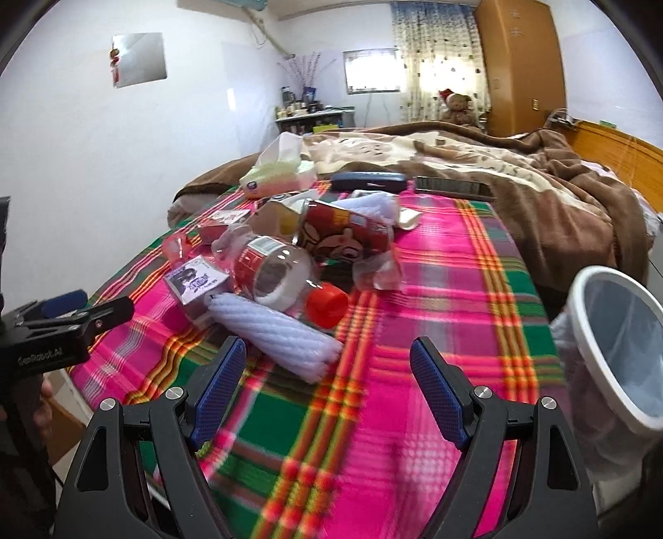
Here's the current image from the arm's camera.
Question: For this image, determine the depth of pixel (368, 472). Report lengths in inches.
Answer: 4.1 inches

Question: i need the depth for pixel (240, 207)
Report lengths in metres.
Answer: 0.473 metres

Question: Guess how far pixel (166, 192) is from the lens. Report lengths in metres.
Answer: 1.261 metres

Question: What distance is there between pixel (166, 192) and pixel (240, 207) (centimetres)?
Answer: 116.7 centimetres

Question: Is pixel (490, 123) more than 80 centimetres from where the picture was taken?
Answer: yep

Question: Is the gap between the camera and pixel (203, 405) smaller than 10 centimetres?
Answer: yep

